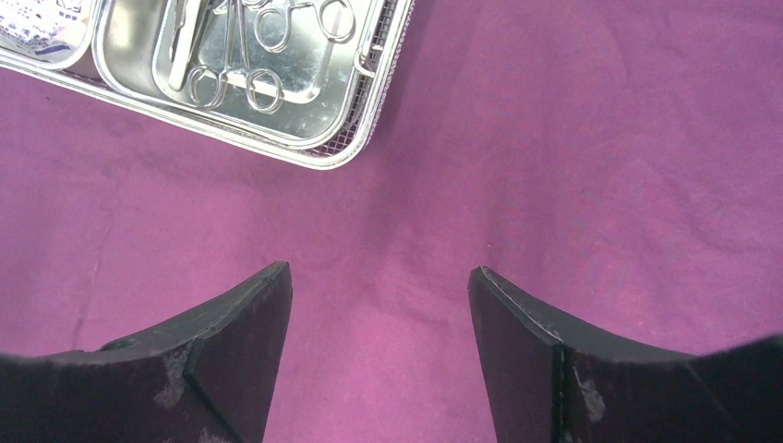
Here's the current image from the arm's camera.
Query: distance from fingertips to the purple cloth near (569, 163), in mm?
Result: About 189 mm.
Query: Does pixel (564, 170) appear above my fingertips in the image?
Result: Yes.
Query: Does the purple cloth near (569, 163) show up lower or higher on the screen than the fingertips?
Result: Higher.
